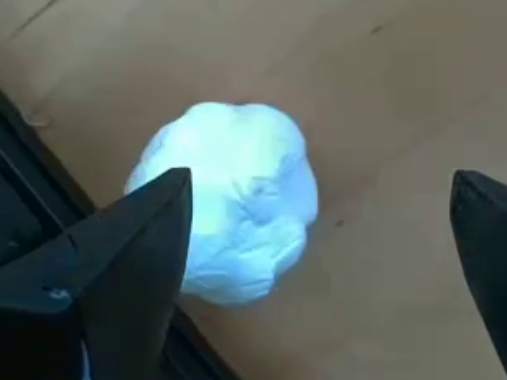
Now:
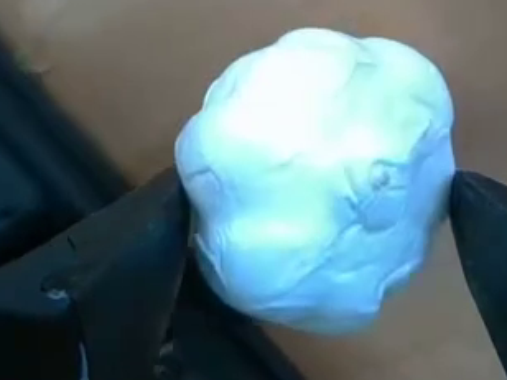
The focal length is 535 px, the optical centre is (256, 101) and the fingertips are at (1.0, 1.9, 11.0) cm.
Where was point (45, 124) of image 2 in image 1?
[40, 165]
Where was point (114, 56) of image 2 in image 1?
[103, 116]
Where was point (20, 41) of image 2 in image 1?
[23, 103]
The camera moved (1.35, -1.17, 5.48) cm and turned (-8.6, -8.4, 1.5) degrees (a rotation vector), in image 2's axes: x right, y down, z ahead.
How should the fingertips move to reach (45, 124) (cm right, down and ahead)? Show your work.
In image 1: (40, 165)
Lens distortion: small
Corrected for the turn = (40, 165) rotated by (8.6, 8.4, -1.5) degrees = (129, 88)
Shift in x = 129 - 45 = 84 px
Pixels from centre = 129 - 256 = -127 px
Depth = (focal length * move right - pixels from centre * move ahead) / shift = (535 * 1.35 - (-127) * 5.48) / 84 = (722.25 - (-695.96)) / 84 = 1418.21 / 84 = 16.9 cm
Right of the camera = (x - centre x) * depth / focal length = (45 - 256) * 16.9 / 535 = -6.7 cm
Down from the camera = (y - centre y) * depth / focal length = (124 - 101) * 16.9 / 535 = 0.7 cm
Offset = (right, down, depth) - fingertips = (-6.7, 0.7, 16.9) - (1.0, 1.9, 11.0) = (-7.7, -1.2, 5.9) cm
Between the fingers? no
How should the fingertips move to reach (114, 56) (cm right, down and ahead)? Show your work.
In image 1: (103, 116)
Lens distortion: small
Corrected for the turn = (103, 116) rotated by (8.6, 8.4, -1.5) degrees = (184, 39)
Shift in x = 184 - 114 = 70 px
Pixels from centre = 184 - 256 = -72 px
Depth = (focal length * move right - pixels from centre * move ahead) / shift = (535 * 1.35 - (-72) * 5.48) / 70 = (722.25 - (-394.56)) / 70 = 1116.81 / 70 = 16.0 cm
Right of the camera = (x - centre x) * depth / focal length = (114 - 256) * 16.0 / 535 = -4.2 cm
Down from the camera = (y - centre y) * depth / focal length = (56 - 101) * 16.0 / 535 = -1.3 cm
Offset = (right, down, depth) - fingertips = (-4.2, -1.3, 16.0) - (1.0, 1.9, 11.0) = (-5.2, -3.2, 5.0) cm
Between the fingers? no
